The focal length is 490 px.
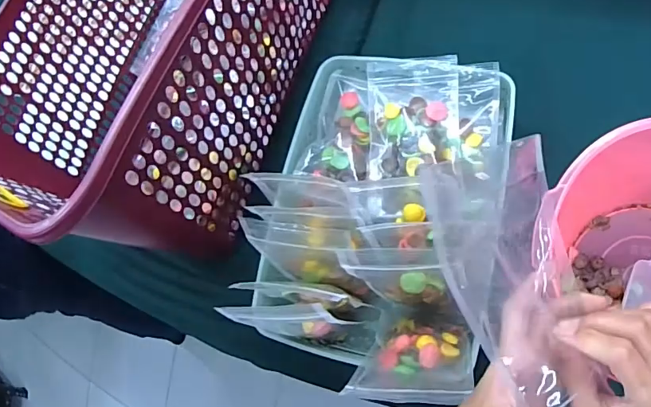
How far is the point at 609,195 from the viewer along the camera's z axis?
45.7cm

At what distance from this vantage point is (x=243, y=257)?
63.0cm

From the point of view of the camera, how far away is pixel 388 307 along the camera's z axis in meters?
0.51

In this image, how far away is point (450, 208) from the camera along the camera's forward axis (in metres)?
0.45
